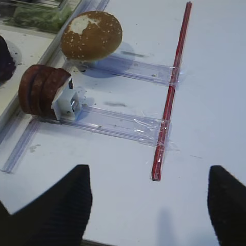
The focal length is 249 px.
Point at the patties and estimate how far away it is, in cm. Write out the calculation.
Pixel: (41, 92)
Edges: (35, 115), (48, 66)
Apparent size = sqrt((48 - 35)^2 + (115 - 66)^2) = 51 px
True size: about 6.1 cm
Depth = focal length * true size / apparent size = 249 * 6.1 / 51 = 29.8 cm
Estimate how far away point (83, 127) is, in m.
0.330
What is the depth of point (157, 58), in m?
0.420
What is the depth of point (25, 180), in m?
0.283
